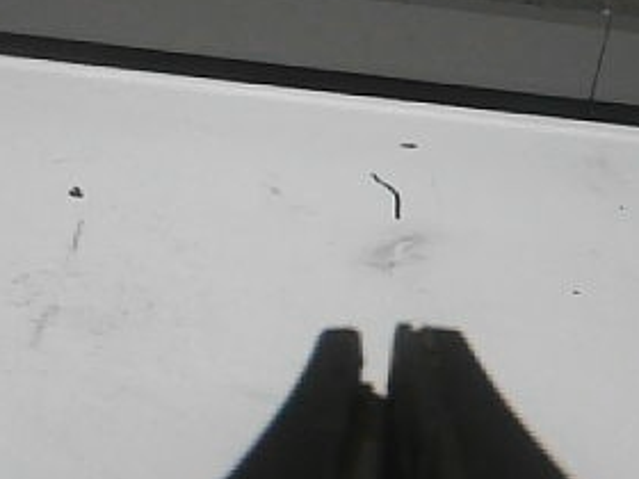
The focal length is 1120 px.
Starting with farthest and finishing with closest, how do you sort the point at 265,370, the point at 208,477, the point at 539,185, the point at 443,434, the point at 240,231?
the point at 539,185, the point at 240,231, the point at 265,370, the point at 208,477, the point at 443,434

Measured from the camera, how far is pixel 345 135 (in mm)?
503

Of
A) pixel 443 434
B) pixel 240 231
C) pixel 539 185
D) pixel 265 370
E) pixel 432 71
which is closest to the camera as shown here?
pixel 443 434

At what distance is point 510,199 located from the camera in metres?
0.469

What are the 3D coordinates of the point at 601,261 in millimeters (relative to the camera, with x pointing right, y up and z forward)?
(111, -9, 436)

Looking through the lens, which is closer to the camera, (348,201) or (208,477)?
(208,477)

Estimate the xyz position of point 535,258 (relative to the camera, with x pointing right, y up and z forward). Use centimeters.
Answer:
(8.4, -0.8, 43.4)

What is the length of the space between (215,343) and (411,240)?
0.097m

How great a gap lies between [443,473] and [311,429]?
0.014m

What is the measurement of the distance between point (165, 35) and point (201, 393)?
232mm

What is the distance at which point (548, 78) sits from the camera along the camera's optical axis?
529mm

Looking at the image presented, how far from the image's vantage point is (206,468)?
333mm

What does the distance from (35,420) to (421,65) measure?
267 mm

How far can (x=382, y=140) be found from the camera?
1.648 feet

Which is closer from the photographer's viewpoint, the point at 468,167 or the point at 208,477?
the point at 208,477

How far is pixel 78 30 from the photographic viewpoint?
21.25 inches

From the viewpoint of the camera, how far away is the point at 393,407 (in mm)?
119

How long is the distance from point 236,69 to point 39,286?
7.23 inches

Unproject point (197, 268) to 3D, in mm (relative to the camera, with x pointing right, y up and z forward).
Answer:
(-44, -10, 413)

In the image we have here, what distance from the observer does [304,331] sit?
38.8 centimetres

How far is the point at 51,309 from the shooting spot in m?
0.387

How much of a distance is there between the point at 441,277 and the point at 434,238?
2.6cm

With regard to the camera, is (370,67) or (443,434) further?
(370,67)
